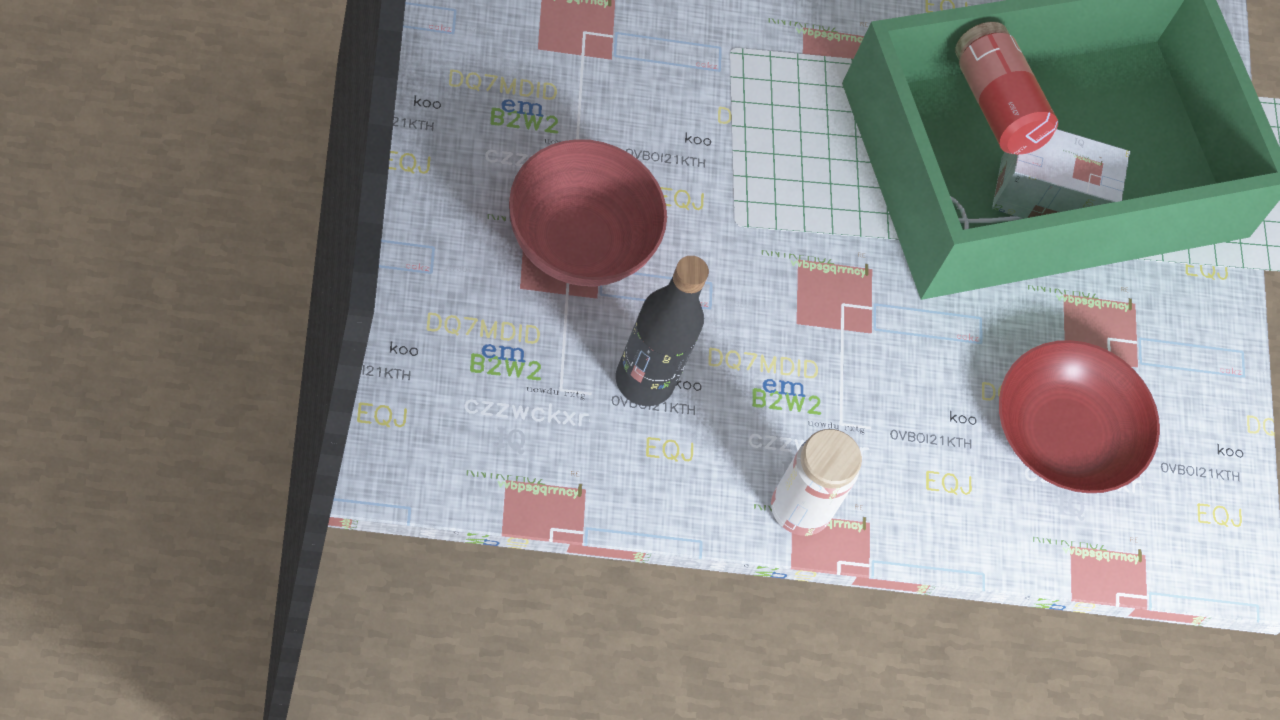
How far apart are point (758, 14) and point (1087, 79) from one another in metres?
0.36

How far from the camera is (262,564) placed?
3.37 meters

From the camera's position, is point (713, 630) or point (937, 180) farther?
point (713, 630)

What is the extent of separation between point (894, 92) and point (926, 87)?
0.500 ft

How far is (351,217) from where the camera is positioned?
7.682ft

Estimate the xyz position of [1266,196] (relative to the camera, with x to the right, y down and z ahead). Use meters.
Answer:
(0.640, -0.167, 2.771)

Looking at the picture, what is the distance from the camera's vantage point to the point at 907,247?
276.4 centimetres

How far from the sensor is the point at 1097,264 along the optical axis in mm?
2807

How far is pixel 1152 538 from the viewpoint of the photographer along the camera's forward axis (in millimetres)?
2687

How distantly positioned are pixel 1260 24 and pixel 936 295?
4.840 feet

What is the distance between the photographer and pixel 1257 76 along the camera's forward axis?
398.1cm

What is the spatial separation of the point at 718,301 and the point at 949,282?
235mm

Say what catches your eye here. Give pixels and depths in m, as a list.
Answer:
- bowl (1079, 416): 2.727 m

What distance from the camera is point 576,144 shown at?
2.69 metres

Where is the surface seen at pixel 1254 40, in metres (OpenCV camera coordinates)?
(0.908, -0.472, 4.009)

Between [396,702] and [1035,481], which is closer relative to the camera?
[1035,481]

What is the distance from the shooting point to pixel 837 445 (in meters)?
2.52

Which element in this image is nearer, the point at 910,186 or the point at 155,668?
the point at 910,186
